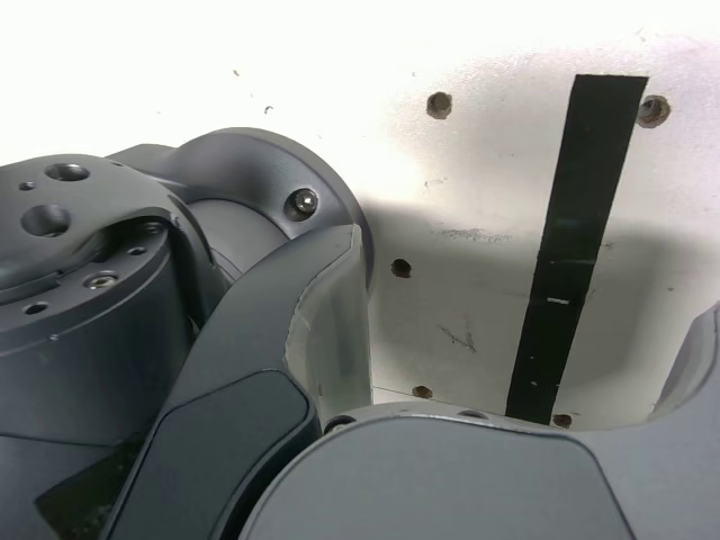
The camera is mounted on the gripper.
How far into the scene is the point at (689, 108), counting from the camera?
12.8 cm
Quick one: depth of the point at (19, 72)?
19.1 cm
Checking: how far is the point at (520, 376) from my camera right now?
19.3 cm
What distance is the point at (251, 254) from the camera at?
14.4 cm
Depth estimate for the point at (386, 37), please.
14.2 cm
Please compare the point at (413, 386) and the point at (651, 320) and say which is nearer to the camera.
the point at (651, 320)
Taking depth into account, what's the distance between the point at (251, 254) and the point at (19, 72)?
14.7 cm
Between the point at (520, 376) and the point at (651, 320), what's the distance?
5.6 cm
